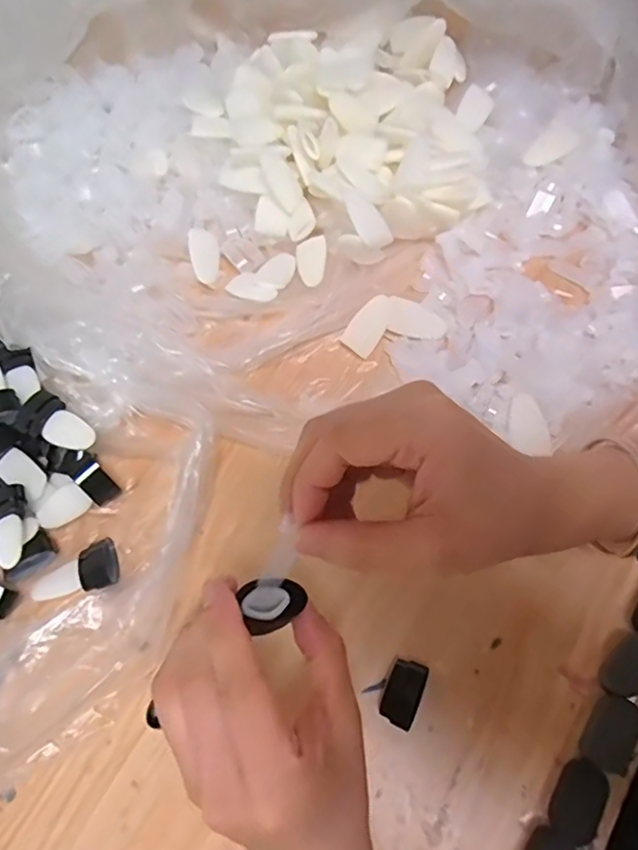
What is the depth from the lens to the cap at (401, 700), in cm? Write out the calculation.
Edges: (415, 661), (393, 725)
Actual size across the view ≈ 3.8 cm
Apparent size = √((415 − 393)² + (725 − 661)²) = 68 px
Focal length ≈ 560 px
Distance = focal length × actual size ÷ apparent size = 560 × 3.8 ÷ 68 = 31.3 cm
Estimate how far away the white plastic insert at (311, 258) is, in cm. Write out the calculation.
Edges: (312, 236), (312, 287)
Actual size across the view ≈ 3.7 cm
Apparent size = 287 − 236 = 51 px
Distance = focal length × actual size ÷ apparent size = 560 × 3.7 ÷ 51 = 40.6 cm
